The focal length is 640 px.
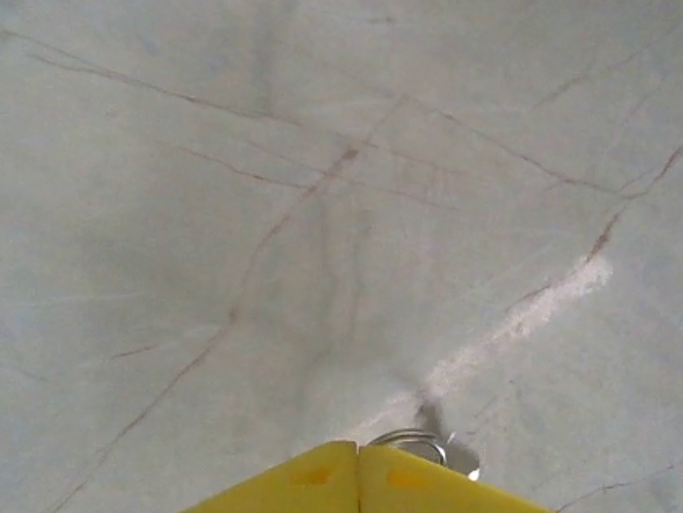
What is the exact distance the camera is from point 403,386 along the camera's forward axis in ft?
0.415

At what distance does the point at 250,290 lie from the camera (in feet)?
0.381

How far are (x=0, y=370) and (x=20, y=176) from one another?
0.034 meters

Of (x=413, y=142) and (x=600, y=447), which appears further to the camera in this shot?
(x=600, y=447)

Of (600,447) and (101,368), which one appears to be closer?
(101,368)

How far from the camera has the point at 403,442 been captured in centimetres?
12.9

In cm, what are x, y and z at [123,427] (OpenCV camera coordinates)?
(-4.0, 3.1, 11.8)

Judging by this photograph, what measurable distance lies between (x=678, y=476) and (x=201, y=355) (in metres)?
0.111

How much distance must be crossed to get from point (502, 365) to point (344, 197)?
0.157ft

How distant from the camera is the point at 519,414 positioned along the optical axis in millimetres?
133

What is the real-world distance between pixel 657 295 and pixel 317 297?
0.235 feet

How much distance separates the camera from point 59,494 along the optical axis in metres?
0.119

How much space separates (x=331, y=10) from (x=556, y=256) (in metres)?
0.063

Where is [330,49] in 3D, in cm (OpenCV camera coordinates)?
(-0.2, -3.5, 10.8)

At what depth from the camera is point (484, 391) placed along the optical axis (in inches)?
5.12

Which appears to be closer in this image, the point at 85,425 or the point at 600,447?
the point at 85,425

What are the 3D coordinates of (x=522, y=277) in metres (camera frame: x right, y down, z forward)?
(0.036, 0.004, 0.125)

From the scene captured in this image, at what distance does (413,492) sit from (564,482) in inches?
3.07

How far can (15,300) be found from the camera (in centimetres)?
10.9

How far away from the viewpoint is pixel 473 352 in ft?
0.417

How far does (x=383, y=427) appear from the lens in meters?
0.128
